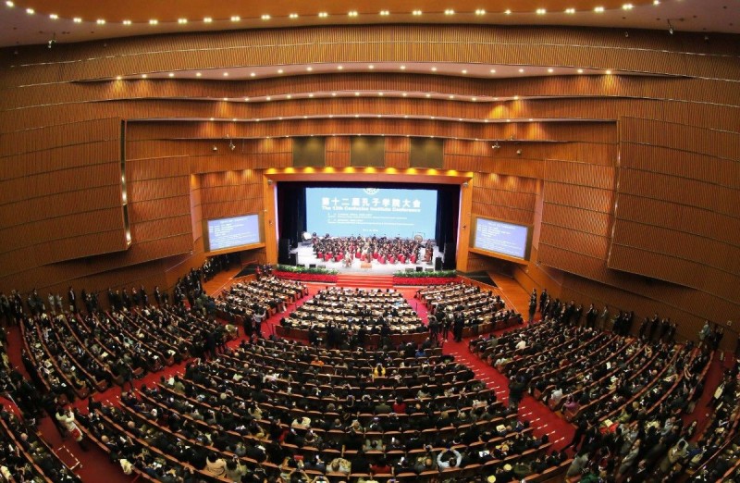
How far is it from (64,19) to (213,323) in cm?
992

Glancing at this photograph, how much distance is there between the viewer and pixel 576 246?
16.8m

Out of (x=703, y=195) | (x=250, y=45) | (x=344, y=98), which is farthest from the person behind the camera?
(x=344, y=98)

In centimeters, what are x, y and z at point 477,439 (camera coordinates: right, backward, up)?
(204, -889, -375)

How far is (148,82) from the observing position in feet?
56.4

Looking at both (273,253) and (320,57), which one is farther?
(273,253)

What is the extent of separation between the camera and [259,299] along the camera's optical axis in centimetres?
1769

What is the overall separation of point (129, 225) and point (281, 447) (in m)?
12.4

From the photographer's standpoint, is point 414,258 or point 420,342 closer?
point 420,342

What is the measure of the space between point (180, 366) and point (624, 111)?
15507 millimetres

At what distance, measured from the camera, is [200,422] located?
30.3ft

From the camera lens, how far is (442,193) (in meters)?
25.1

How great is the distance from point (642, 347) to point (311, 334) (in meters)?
9.38

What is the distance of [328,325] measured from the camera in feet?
46.7

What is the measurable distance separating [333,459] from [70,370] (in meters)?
7.20

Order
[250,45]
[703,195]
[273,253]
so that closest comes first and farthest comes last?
1. [703,195]
2. [250,45]
3. [273,253]

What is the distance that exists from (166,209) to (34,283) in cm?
501

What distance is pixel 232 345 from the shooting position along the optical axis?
1484 cm

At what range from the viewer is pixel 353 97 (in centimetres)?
1952

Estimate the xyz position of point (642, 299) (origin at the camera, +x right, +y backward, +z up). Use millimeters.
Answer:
(8960, -15469, -1901)

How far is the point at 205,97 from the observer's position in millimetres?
18031

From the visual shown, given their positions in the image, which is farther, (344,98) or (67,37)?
(344,98)

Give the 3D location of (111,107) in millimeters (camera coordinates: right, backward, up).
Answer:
(-9345, -17000, 4831)
